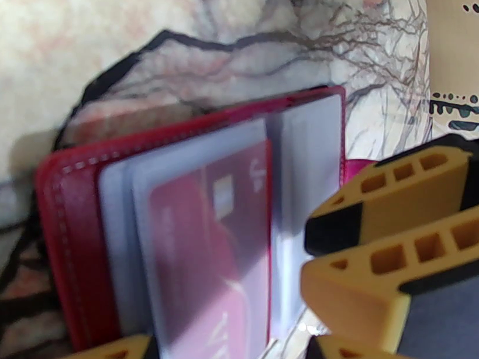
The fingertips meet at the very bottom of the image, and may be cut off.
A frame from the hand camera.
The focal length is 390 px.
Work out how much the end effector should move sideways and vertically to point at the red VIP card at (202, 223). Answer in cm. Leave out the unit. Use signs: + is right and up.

-0.2, 2.2

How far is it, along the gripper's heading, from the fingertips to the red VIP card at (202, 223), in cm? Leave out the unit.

2.1

